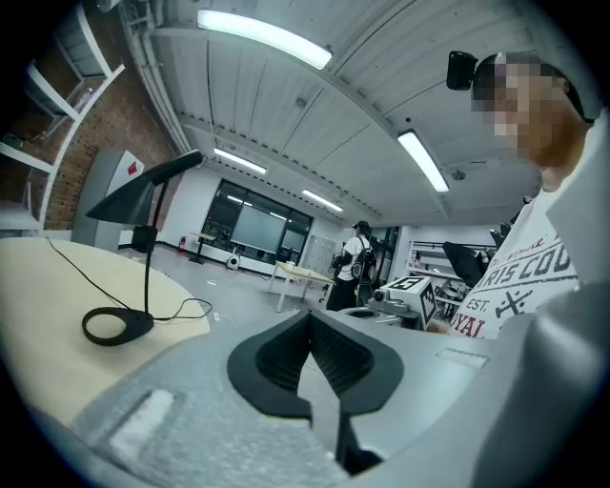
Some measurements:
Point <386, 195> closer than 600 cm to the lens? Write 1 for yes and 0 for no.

1

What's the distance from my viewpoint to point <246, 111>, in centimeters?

170.8

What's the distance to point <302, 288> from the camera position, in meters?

4.230

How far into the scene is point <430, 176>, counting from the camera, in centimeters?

138.9

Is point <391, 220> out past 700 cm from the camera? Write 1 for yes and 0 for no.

0

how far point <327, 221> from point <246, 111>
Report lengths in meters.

4.095

